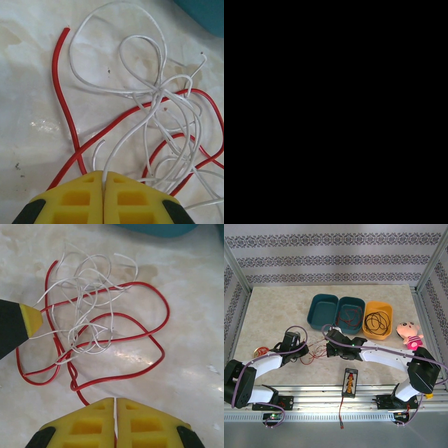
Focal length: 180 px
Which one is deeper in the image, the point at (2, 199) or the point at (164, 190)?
the point at (164, 190)

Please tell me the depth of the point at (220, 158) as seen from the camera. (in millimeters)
198 mm

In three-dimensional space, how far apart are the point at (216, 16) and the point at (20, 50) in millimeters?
148 mm

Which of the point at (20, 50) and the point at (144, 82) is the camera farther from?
the point at (144, 82)

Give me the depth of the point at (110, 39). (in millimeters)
125 mm

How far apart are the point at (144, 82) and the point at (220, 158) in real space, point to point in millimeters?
128 mm

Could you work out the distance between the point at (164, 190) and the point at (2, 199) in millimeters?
113 mm

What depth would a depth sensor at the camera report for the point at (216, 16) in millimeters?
148 mm

